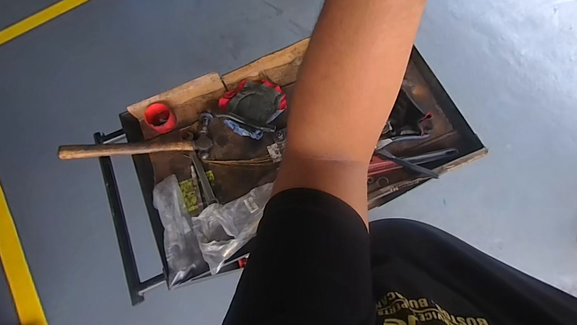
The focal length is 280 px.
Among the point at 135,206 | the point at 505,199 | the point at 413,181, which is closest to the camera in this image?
the point at 413,181

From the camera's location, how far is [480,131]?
1.657m

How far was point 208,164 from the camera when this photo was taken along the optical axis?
0.735 meters

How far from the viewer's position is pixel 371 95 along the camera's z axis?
0.225 m

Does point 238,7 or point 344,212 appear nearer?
point 344,212

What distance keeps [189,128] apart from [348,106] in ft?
2.060

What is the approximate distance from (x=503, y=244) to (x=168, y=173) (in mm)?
1712

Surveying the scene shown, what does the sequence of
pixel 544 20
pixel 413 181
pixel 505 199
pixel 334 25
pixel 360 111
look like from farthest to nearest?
pixel 544 20
pixel 505 199
pixel 413 181
pixel 360 111
pixel 334 25

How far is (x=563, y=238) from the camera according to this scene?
4.970 feet

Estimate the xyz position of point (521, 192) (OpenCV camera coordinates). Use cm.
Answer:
(129.5, 16.8, 156.1)

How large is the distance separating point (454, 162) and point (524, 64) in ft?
5.352

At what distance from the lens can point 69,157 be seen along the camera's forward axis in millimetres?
660

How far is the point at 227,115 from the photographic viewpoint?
747 mm

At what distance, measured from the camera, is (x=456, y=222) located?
1523mm

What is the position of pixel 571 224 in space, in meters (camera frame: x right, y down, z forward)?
(1.538, 0.336, 1.530)

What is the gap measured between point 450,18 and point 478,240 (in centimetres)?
139.0

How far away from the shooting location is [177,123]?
0.781 metres

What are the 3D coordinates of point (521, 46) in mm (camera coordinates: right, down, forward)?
(1478, -738, 1784)

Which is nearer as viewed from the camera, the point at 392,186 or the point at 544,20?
the point at 392,186

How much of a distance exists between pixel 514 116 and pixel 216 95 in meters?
1.785

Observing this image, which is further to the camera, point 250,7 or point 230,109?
point 250,7

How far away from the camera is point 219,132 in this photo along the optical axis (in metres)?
0.761

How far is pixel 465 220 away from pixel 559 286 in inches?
23.79
